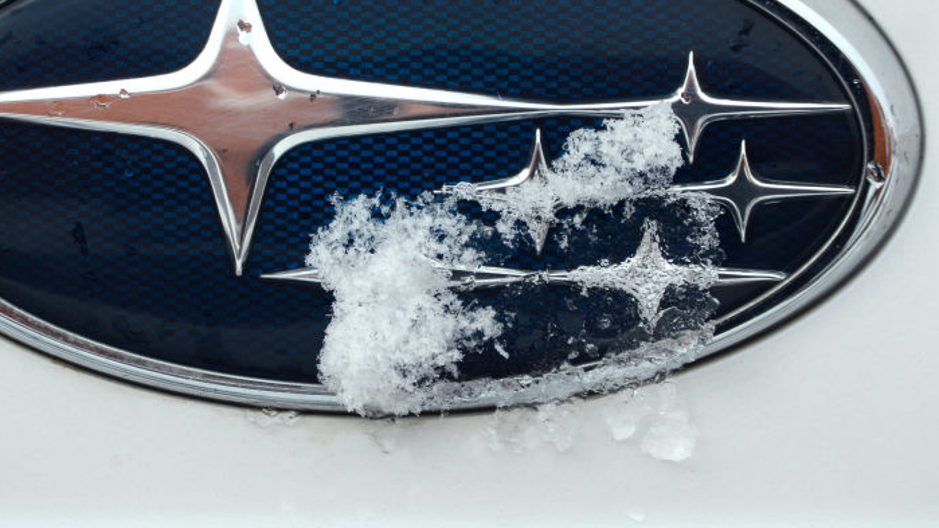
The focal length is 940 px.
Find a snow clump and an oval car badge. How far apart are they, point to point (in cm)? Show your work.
Snow clump: pixel (448, 247), depth ~ 12.4 cm
Oval car badge: pixel (382, 136), depth ~ 11.9 cm
Gap across the image ~ 1.7 cm
Depth gap = 12.4 - 11.9 = 0.5 cm
Distance = sqrt(gap across the image**2 + depth gap**2) = sqrt(1.7**2 + 0.5**2) = 1.8 cm
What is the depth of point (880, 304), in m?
0.125
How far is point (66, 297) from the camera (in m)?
0.127
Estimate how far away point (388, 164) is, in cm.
12.1
